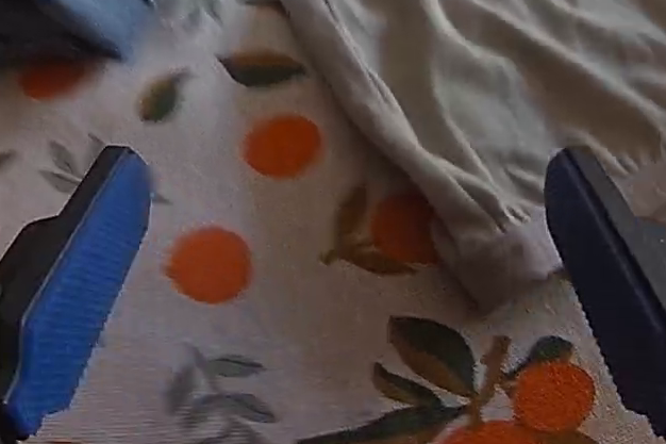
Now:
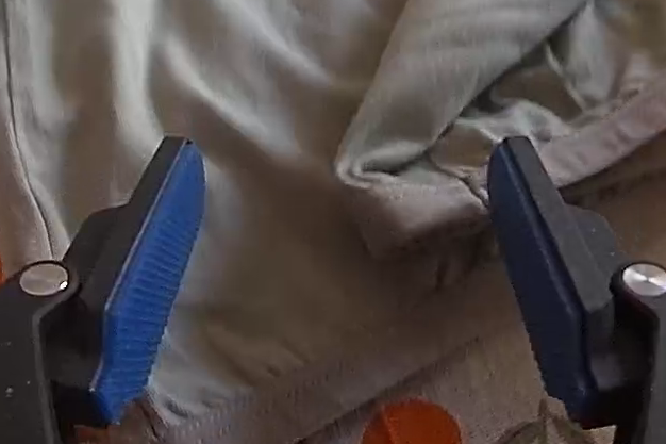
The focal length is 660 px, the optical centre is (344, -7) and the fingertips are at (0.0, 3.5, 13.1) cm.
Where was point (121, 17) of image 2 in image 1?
out of view
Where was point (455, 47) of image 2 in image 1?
out of view
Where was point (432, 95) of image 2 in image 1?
[664, 30]
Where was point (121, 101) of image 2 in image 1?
[430, 9]
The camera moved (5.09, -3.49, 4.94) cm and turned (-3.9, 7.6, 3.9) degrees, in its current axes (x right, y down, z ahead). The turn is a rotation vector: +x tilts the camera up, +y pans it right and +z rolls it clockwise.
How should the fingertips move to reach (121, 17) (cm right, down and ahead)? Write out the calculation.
In image 1: out of view, so can't triangulate
Estimated depth: about 17.0 cm
Right of the camera: about -6.0 cm
Down from the camera: about 0.7 cm
From the fingertips = (right, down, depth) - fingertips = (-6.0, 0.7, 17.0) - (0.0, 3.5, 13.1) = (-6.0, -2.8, 3.9) cm
Between the fingers? no
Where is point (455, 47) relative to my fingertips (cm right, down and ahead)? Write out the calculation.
In image 1: out of view, so can't triangulate
Estimated depth: about 15.9 cm
Right of the camera = (x - centre x) * depth / focal length = (455 - 344) * 15.9 / 660 = 2.7 cm
Down from the camera = (y - centre y) * depth / focal length = (47 - (-7)) * 15.9 / 660 = 1.3 cm
From the fingertips = (right, down, depth) - fingertips = (2.7, 1.3, 15.9) - (0.0, 3.5, 13.1) = (2.7, -2.2, 2.8) cm
Between the fingers? no
